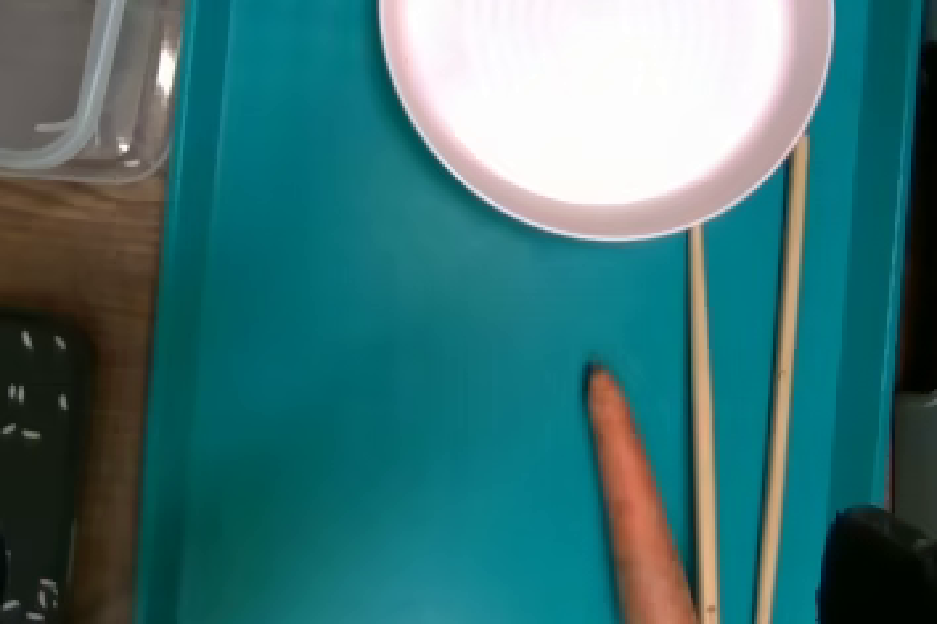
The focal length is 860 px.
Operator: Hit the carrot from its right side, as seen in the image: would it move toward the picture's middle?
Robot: yes
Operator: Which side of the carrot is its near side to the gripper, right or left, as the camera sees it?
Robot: left
